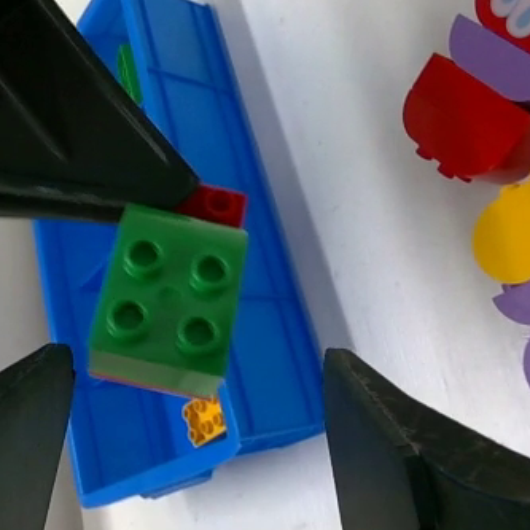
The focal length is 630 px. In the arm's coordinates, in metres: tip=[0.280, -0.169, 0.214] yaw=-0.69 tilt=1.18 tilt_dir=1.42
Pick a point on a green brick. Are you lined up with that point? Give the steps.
Green brick: pixel (174, 279)
Spot straight below the gripper: (194, 362)
Error right in the picture ≈ -0.002 m
Error up in the picture ≈ 0.019 m
Picture right, in the arm's axes = (cos(yaw), sin(yaw)) = (cos(-0.69), sin(-0.69)) = (0.771, -0.637)
Picture up, in the arm's axes = (-sin(yaw), cos(yaw)) = (0.637, 0.771)
Move = error right * picture right + error up * picture up = -0.002 * (0.771, -0.637) + 0.019 * (0.637, 0.771) = (0.011, 0.016) m
Target = tip + move = (0.280, -0.169) + (0.011, 0.016) = (0.291, -0.153) m
Length of the move = sqrt(0.011^2 + 0.016^2) = 0.019 m
Lined up (within 0.02 m)? 0.019 < 0.02, so yes
